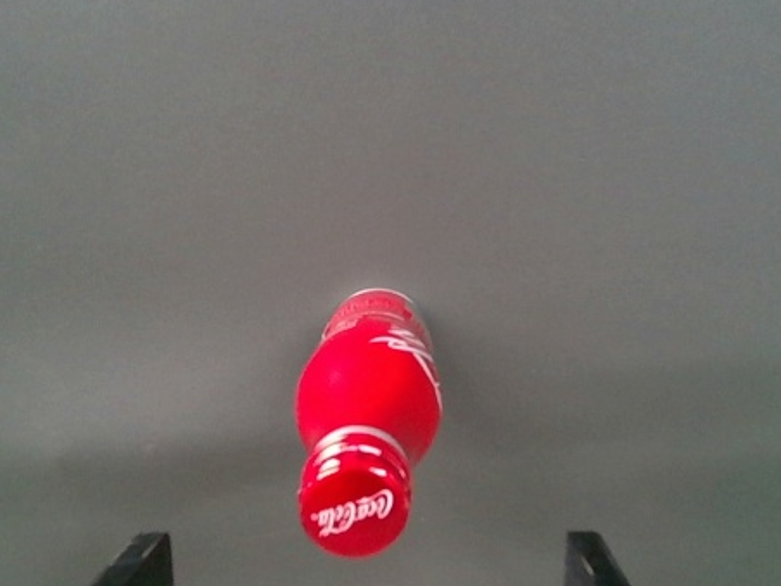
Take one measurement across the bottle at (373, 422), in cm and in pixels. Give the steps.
True size ≈ 4.8 cm
Opposite edges: (298, 422), (439, 422)
Apparent size = 439 − 298 = 141 px
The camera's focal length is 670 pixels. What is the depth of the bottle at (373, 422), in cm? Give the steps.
Depth = focal length × true size / apparent size = 670 × 4.8 / 141 = 22.8 cm
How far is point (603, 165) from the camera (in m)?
0.326
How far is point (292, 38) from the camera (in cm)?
30.6
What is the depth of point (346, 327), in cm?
26.5
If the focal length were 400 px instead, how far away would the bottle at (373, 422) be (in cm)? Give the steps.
Depth = focal length × true size / apparent size = 400 × 4.8 / 141 = 13.6 cm
